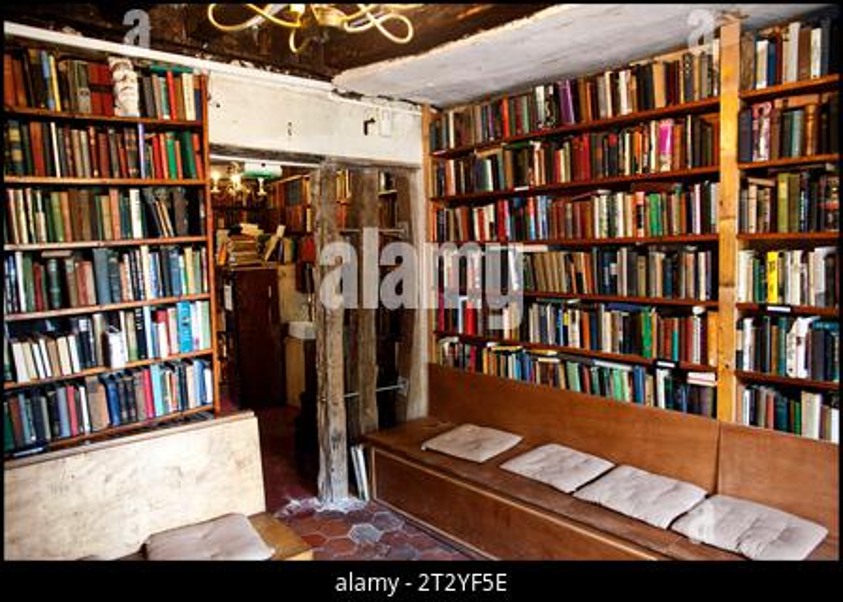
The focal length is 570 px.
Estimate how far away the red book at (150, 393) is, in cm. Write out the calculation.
Endpoints: (147, 370), (150, 418)
True size ≈ 22.1 cm
Size in the image = √((150 - 147)² + (418 - 370)²) = 48 px
Distance = focal length · true size / size in the image = 570 · 22.1 / 48 = 262.4 cm
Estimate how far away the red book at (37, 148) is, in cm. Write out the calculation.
Endpoints: (36, 122), (41, 176)
True size ≈ 21.7 cm
Size in the image = √((41 - 36)² + (176 - 122)²) = 54 px
Distance = focal length · true size / size in the image = 570 · 21.7 / 54 = 229.1 cm
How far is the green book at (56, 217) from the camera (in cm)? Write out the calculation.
Endpoints: (53, 192), (58, 241)
True size ≈ 20.4 cm
Size in the image = √((58 - 53)² + (241 - 192)²) = 49 px
Distance = focal length · true size / size in the image = 570 · 20.4 / 49 = 237.3 cm
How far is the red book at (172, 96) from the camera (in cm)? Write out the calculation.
Endpoints: (170, 74), (174, 118)
True size ≈ 20.1 cm
Size in the image = √((174 - 170)² + (118 - 74)²) = 44 px
Distance = focal length · true size / size in the image = 570 · 20.1 / 44 = 260.4 cm
